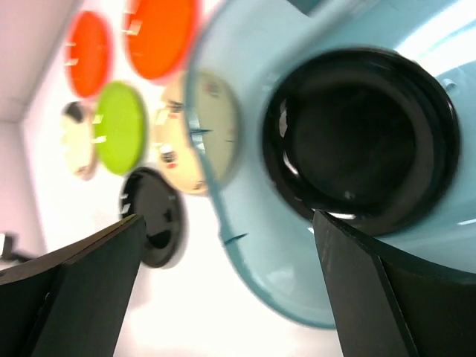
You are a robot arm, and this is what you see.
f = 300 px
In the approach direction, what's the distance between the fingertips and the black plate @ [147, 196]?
0.187 m forward.
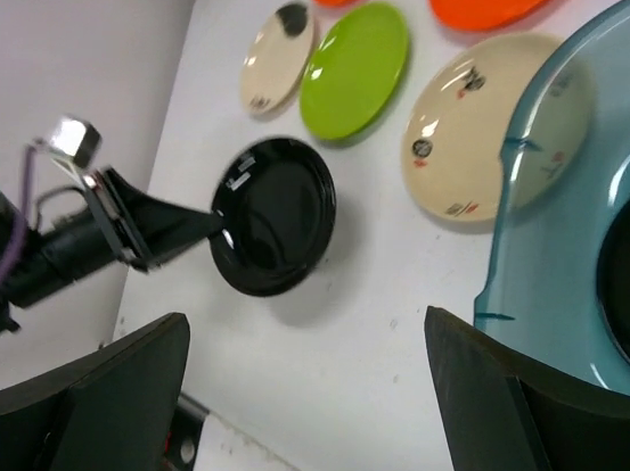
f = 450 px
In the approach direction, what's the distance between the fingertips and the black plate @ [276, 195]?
0.238 m forward.
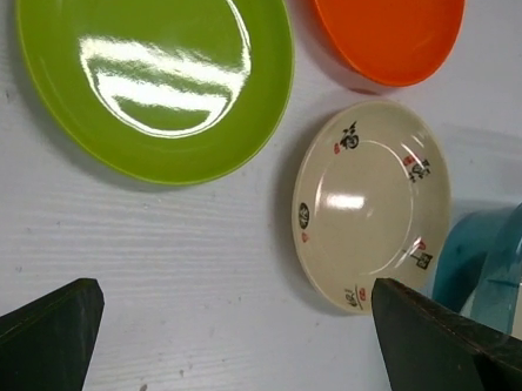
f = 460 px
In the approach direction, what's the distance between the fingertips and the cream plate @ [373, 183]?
0.163 m forward.
